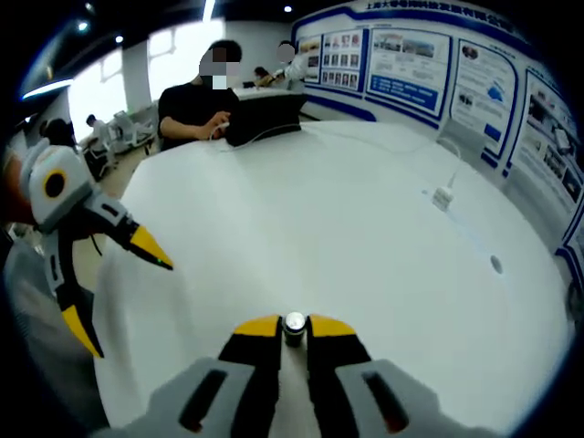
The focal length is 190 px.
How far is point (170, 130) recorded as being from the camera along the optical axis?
1.724 feet

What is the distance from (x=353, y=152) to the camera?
0.430 metres

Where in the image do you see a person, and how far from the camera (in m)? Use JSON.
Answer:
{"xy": [196, 104], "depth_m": 0.656}

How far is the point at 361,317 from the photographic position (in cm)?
15.9

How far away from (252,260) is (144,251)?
11.4cm

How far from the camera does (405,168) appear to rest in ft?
1.297

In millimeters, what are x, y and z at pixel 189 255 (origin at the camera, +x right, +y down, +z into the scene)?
(-126, 36, 203)

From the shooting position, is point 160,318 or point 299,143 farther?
point 299,143

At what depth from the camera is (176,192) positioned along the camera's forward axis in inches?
11.59

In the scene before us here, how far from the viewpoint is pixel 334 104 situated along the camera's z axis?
279.2cm

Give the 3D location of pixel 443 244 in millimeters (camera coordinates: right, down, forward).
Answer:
(226, 28, 226)

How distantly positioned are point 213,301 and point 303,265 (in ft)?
0.330

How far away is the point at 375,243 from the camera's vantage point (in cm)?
22.6

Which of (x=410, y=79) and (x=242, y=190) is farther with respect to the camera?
(x=410, y=79)

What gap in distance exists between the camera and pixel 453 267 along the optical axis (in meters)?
0.194

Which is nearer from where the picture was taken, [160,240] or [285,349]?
[285,349]

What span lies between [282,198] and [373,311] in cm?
19.8

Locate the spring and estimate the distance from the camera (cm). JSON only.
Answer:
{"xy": [294, 325], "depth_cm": 10.8}

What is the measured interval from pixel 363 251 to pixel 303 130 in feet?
1.535
